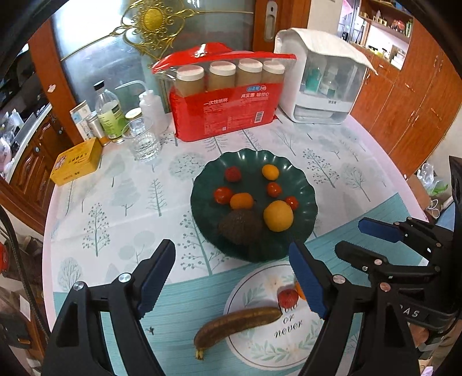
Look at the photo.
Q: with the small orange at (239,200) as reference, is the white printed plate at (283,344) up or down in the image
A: Down.
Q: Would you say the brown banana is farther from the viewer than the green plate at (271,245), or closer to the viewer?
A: Closer.
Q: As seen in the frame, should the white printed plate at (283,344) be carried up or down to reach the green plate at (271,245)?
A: Up.
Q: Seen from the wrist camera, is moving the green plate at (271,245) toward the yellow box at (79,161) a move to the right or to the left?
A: Left.
